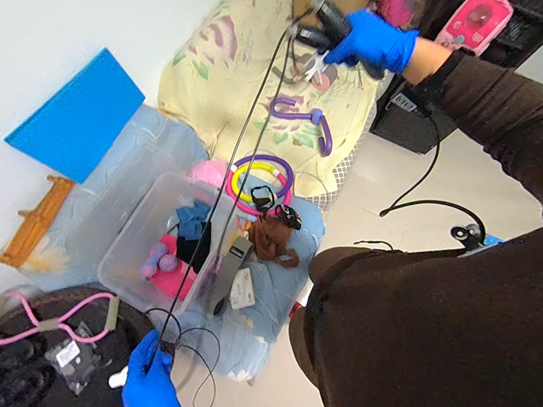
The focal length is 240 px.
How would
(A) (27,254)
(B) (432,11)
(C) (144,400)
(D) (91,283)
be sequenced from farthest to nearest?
(B) (432,11), (D) (91,283), (A) (27,254), (C) (144,400)

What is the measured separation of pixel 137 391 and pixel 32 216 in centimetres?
68.5

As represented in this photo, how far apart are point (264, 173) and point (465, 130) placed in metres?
0.851

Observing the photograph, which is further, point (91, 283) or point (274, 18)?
point (274, 18)

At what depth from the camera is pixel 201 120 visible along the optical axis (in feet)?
3.624

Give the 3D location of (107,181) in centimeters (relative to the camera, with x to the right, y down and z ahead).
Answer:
(-56.9, -7.5, 84.1)

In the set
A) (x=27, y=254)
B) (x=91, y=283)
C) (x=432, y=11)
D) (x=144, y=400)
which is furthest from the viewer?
(x=432, y=11)

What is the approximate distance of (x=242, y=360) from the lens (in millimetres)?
909

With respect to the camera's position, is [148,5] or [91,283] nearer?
[91,283]

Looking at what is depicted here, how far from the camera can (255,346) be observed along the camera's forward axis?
93.5 cm

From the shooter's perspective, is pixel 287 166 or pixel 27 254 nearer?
pixel 27 254

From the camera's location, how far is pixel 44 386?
677mm

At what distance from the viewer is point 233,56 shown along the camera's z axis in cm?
112.2

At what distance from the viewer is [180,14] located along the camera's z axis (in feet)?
4.423

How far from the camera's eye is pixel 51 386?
672 mm

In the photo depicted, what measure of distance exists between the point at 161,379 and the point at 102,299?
524 mm

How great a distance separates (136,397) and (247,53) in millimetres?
1308

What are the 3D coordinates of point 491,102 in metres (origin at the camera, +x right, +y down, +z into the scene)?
(0.303, -0.139, 0.334)

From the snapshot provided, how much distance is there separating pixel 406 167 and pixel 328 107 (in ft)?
2.348

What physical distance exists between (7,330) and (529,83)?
1334 millimetres

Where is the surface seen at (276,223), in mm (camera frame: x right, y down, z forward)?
(22, 86, 1046)

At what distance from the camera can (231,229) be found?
1063 mm

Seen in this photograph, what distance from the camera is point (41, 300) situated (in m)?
0.764
